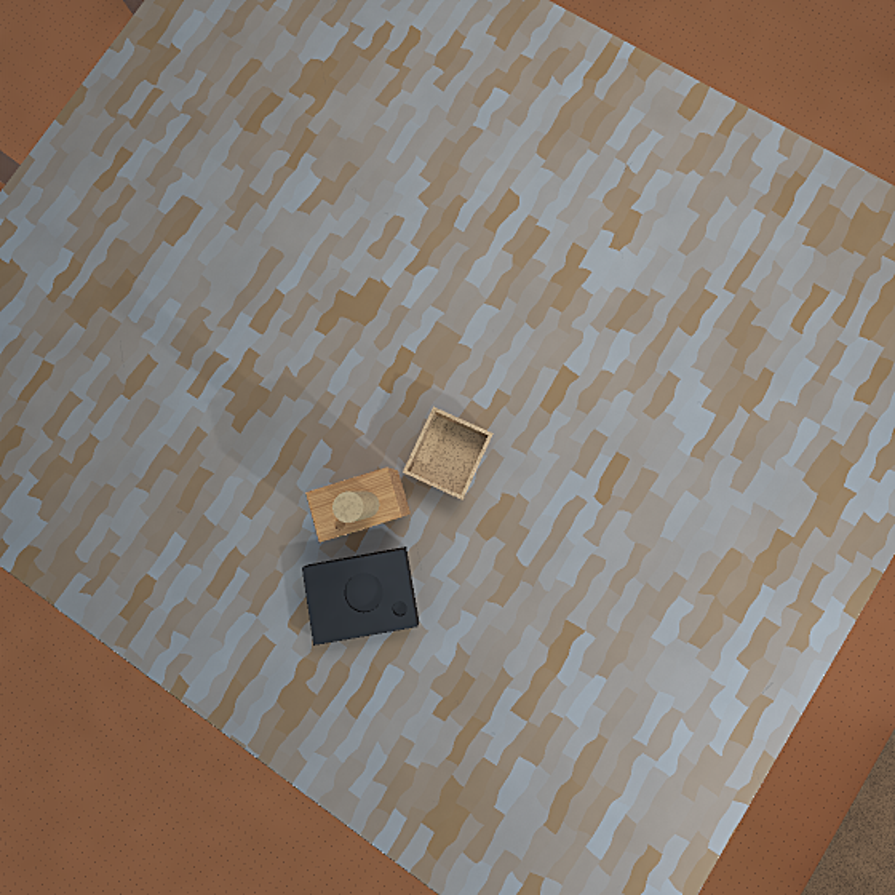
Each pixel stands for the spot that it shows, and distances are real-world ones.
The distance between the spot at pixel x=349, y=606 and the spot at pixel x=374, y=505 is 12.0 cm.
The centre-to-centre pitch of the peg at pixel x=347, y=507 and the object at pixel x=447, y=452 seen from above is 8.1 cm.
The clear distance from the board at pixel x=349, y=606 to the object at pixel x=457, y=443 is 6.3 cm.
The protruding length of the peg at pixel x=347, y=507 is 6.0 cm.
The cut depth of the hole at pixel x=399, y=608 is 0.5 cm.
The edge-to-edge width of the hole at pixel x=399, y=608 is 1.3 cm.
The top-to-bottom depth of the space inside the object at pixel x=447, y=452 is 2.3 cm.
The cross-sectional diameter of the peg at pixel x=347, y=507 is 2.2 cm.
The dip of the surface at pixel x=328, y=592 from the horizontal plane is 0°.
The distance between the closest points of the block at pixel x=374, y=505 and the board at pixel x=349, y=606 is 2.2 cm.
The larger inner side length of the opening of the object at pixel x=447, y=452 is 6.0 cm.
